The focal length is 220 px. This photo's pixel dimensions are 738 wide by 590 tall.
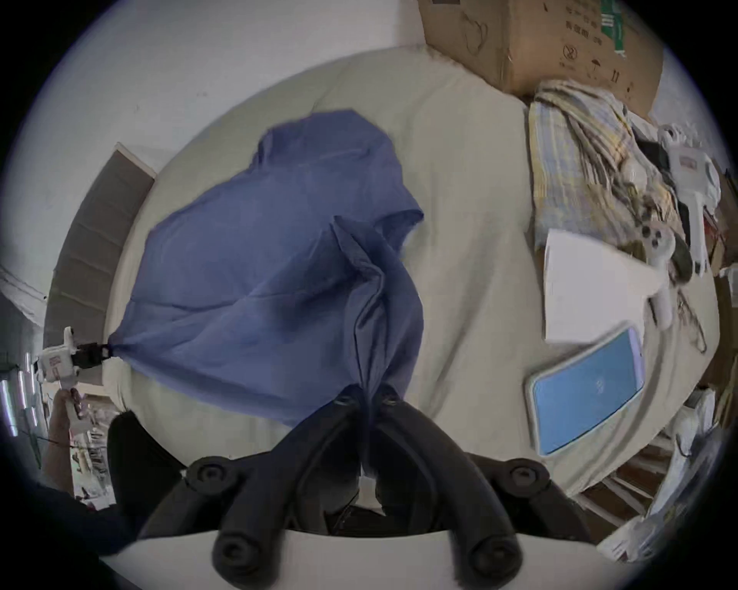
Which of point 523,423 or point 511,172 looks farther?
point 511,172

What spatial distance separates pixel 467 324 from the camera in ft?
0.523

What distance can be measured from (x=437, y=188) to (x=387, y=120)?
164mm

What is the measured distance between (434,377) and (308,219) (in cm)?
18.6

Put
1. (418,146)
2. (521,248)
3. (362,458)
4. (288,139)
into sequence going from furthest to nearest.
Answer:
(288,139), (418,146), (521,248), (362,458)

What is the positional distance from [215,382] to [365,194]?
251 millimetres

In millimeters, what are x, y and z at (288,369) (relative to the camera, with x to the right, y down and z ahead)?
(-69, 64, 173)

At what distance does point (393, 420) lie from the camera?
7.1 centimetres

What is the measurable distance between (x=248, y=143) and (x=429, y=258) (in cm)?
46.6

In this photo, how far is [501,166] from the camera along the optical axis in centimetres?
19.1

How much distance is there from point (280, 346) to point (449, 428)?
0.155 metres

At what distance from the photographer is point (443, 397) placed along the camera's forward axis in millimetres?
148

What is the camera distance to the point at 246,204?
0.226 meters

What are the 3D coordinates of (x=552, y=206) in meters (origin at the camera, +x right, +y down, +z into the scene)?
(0.181, -0.088, 0.153)

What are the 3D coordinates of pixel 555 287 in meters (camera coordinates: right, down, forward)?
(0.157, -0.007, 0.141)

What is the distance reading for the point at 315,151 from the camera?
240 millimetres

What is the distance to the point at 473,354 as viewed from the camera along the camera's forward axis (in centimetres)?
15.2

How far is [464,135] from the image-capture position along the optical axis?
216 millimetres

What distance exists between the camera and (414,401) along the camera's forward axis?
0.152 m

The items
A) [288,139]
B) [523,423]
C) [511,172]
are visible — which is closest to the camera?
[523,423]

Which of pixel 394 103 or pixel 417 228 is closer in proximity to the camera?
pixel 417 228

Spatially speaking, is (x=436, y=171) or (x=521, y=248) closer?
(x=521, y=248)

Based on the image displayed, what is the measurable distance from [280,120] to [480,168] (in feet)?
1.393
